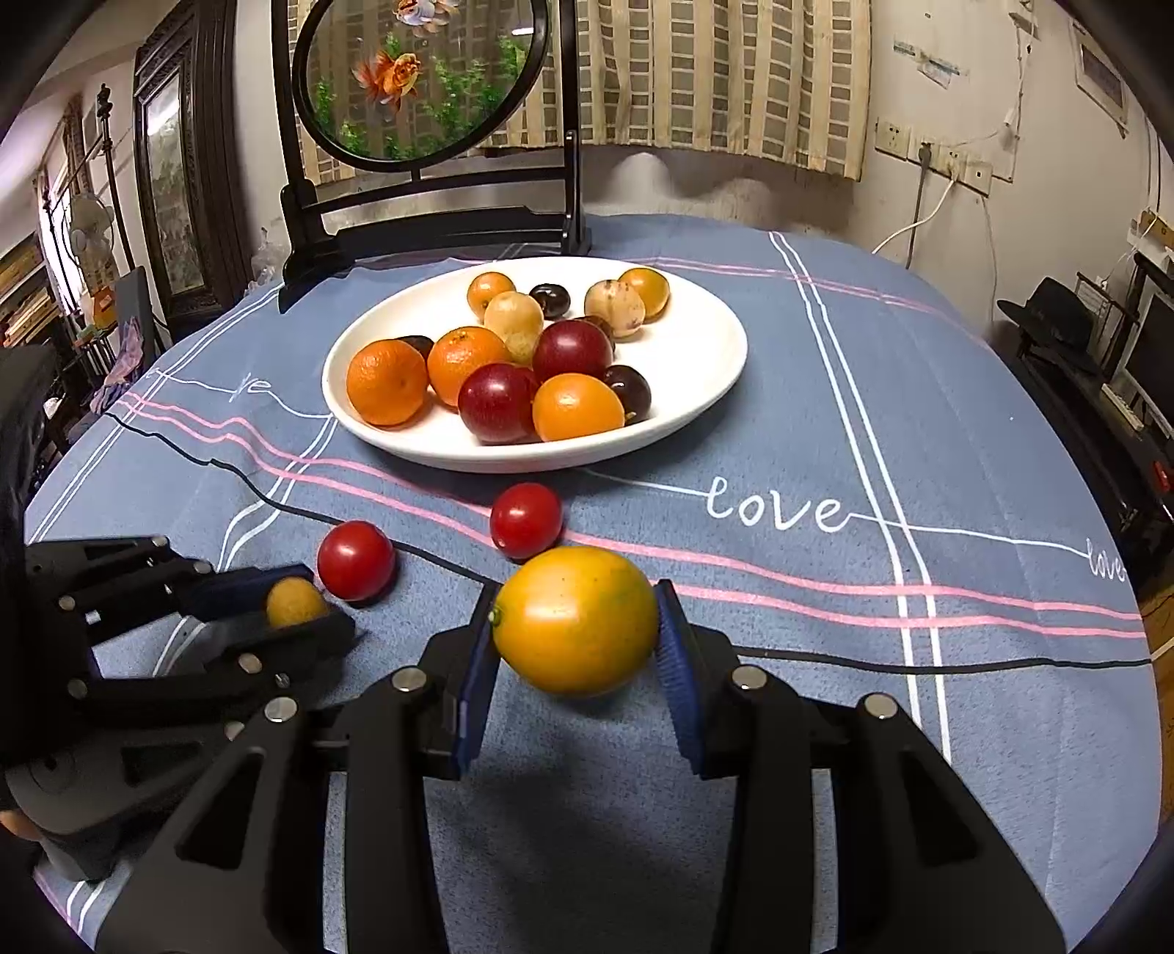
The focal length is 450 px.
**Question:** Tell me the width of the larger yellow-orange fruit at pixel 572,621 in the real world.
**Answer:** approx. 1.6 inches

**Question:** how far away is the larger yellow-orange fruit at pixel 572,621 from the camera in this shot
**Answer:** approx. 3.7 inches

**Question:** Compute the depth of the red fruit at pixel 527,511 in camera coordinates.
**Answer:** approx. 6.6 inches

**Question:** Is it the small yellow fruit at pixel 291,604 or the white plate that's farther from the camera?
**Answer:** the white plate

